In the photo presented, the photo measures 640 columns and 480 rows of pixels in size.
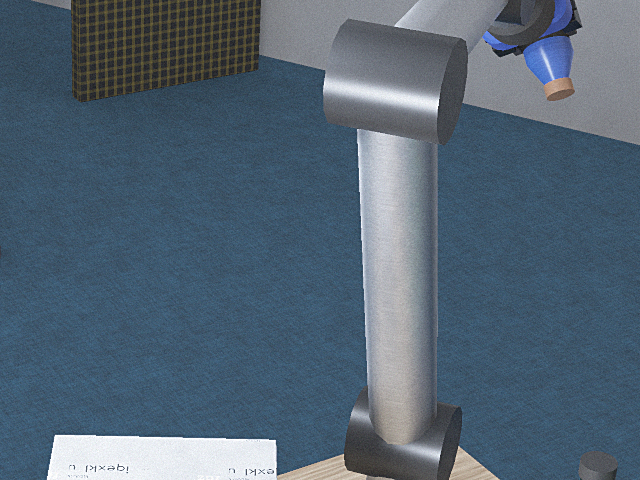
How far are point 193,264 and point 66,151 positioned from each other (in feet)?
2.022

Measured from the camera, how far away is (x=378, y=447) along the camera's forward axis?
147.0cm

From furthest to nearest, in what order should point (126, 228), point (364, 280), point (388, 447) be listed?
point (126, 228) → point (388, 447) → point (364, 280)

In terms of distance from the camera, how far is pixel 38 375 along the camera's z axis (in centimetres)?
299.4

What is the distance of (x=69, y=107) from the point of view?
4.089 m

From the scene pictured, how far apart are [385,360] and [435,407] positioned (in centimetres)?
9.1

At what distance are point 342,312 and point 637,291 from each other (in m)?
0.618

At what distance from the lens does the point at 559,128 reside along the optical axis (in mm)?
4140

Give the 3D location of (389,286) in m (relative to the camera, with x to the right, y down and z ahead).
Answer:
(0.055, 0.037, 1.333)

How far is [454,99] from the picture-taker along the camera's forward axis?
1.228m

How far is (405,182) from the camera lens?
4.124 ft

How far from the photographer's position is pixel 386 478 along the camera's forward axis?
149.1cm

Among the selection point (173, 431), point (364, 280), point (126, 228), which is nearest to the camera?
point (364, 280)

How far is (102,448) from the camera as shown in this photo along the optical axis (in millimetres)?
1275

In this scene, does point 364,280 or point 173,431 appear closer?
point 364,280

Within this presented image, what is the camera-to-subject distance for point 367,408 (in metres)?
1.481

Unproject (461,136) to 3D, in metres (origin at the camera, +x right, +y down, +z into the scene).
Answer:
(0.342, -0.250, 4.062)

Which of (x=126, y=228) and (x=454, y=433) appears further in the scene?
(x=126, y=228)

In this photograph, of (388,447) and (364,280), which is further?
(388,447)

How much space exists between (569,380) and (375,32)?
6.426 feet

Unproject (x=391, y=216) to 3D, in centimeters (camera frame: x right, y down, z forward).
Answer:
(5.5, -1.8, 128.1)

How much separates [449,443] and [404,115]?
1.304 ft

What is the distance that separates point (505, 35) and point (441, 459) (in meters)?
0.433
